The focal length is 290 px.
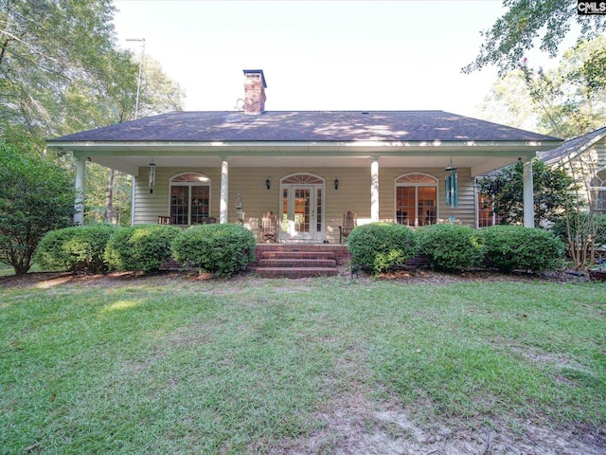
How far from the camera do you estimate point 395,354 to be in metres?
2.51

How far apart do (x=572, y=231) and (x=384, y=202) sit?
4.79 m

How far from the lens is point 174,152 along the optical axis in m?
7.72

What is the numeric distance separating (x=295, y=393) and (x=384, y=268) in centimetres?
454

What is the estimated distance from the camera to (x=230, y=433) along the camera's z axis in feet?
5.20

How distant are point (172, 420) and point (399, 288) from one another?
4.06 m

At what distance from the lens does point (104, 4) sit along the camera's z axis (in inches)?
465

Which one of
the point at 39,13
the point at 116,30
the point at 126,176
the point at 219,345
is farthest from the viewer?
the point at 126,176

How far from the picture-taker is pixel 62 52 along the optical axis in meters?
11.3

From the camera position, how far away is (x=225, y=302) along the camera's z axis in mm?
4117

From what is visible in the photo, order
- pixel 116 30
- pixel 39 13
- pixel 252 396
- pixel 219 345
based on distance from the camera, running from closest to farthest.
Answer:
1. pixel 252 396
2. pixel 219 345
3. pixel 39 13
4. pixel 116 30

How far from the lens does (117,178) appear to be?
71.5ft

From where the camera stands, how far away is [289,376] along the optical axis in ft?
7.07

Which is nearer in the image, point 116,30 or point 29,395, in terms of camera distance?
point 29,395

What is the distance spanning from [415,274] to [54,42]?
15.2 metres

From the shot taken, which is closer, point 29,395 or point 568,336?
point 29,395

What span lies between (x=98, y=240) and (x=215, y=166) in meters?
4.73

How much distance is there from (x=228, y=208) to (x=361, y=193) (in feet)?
14.9

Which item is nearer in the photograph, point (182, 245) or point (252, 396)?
point (252, 396)

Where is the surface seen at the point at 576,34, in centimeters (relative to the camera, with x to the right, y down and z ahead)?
(614, -433, 649)

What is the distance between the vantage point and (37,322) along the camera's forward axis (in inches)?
132

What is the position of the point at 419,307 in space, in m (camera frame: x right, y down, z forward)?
(1.58, 1.08, 3.89)

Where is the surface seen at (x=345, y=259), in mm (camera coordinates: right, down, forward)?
(1027, 773, 7039)
